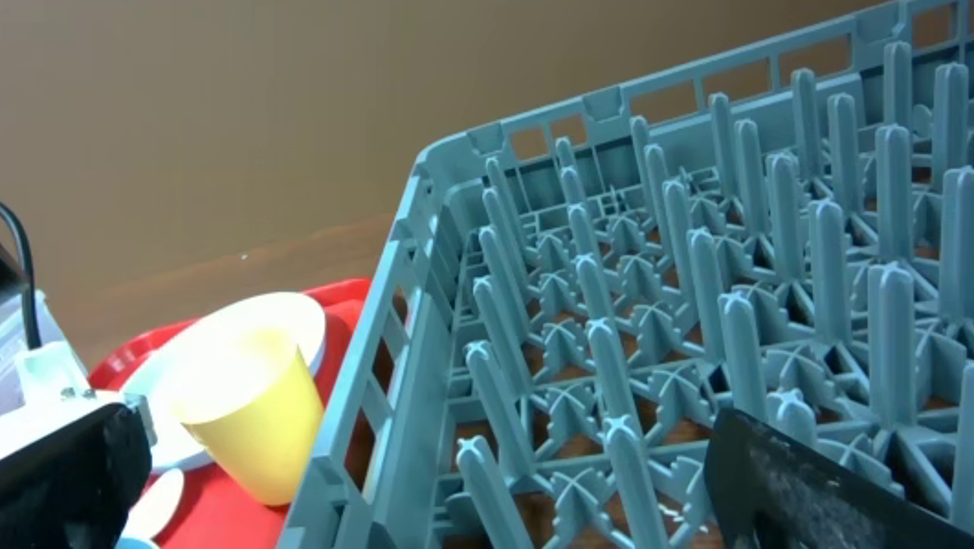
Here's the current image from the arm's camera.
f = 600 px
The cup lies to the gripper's left.
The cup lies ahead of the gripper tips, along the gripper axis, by 160 millimetres.
